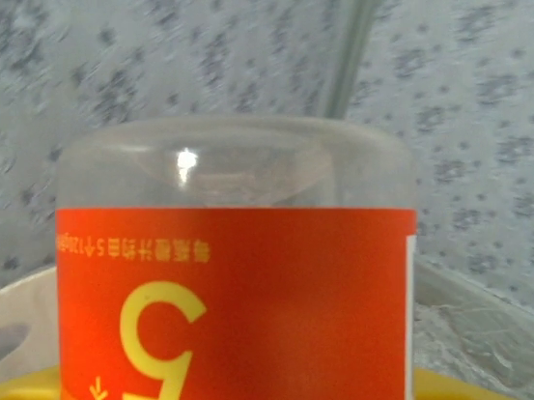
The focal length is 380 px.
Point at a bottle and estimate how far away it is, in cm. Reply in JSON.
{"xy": [237, 248], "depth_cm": 4.7}
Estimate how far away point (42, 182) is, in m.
0.266
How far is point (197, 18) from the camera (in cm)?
30.8
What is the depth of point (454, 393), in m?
0.069
